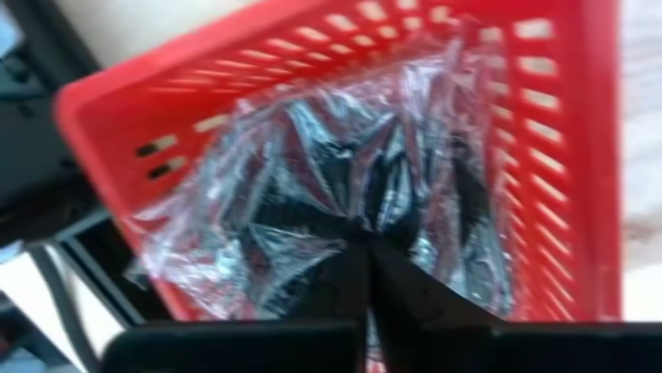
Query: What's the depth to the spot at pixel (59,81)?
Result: Approx. 11.6 cm.
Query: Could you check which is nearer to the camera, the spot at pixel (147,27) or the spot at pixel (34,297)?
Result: The spot at pixel (147,27).
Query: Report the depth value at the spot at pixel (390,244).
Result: Approx. 10.4 cm.
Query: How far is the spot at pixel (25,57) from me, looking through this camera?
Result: Approx. 11.8 cm.
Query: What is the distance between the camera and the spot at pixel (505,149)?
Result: Approx. 11.3 cm.
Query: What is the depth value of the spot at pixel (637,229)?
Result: Approx. 11.7 cm.
